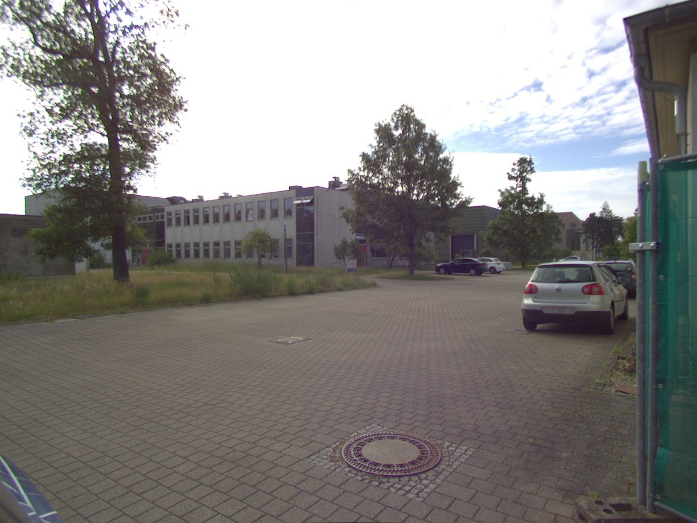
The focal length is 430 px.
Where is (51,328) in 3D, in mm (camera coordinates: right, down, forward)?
(-6414, 1414, 9535)

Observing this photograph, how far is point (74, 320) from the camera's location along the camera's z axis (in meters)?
10.7

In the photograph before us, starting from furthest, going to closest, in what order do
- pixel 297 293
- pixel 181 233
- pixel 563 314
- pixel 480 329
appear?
pixel 181 233, pixel 297 293, pixel 480 329, pixel 563 314

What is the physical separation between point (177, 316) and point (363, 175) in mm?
20977

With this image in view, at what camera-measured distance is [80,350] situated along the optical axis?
780cm

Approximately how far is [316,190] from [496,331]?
33340 millimetres

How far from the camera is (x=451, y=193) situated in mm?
29851

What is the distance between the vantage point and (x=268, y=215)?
44.9 meters

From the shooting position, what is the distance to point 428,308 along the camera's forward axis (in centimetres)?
1354

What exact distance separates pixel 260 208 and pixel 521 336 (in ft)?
131

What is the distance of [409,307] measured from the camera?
1365 centimetres

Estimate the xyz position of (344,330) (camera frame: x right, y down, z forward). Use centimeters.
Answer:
(-8, 153, 995)

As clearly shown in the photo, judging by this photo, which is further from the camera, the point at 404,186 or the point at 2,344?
the point at 404,186

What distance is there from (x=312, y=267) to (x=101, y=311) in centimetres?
2527

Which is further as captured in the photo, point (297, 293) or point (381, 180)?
point (381, 180)

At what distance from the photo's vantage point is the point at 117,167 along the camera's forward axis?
63.1 feet

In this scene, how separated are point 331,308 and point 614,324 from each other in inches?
307

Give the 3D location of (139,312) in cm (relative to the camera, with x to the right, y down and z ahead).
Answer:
(-584, 137, 1229)

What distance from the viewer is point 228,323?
35.4 feet

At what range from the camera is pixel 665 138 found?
9166 mm

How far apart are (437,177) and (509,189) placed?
29816 mm

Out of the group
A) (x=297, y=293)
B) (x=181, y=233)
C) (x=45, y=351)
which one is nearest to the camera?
(x=45, y=351)

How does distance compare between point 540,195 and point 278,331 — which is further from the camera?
point 540,195
